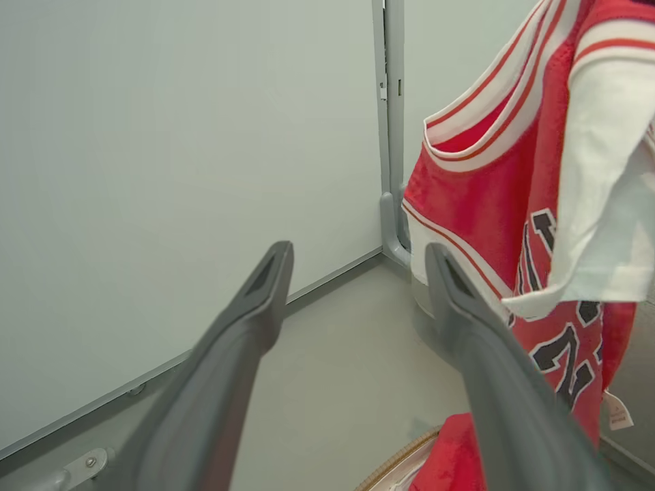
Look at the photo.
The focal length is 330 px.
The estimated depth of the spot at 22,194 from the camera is 482 millimetres.
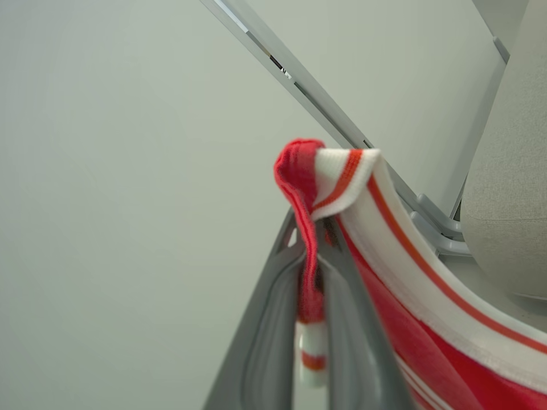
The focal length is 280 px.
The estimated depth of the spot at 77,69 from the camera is 496 millimetres.
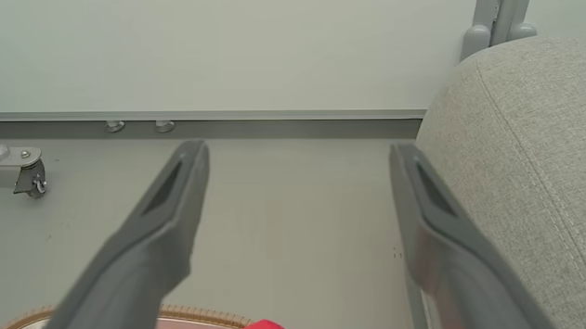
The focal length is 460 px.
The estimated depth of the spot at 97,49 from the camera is 776 millimetres.
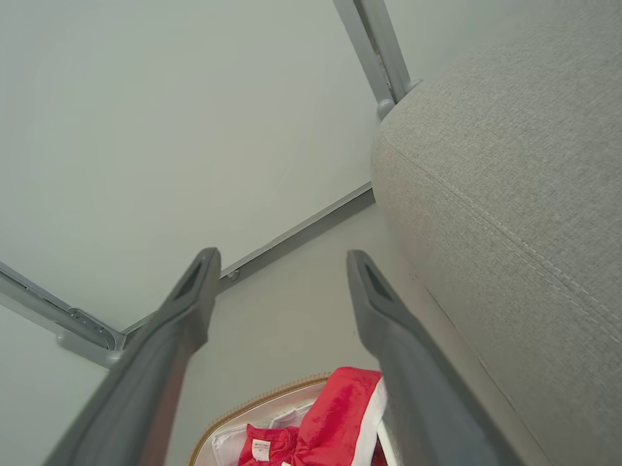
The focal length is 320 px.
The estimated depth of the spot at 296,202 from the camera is 804 millimetres.
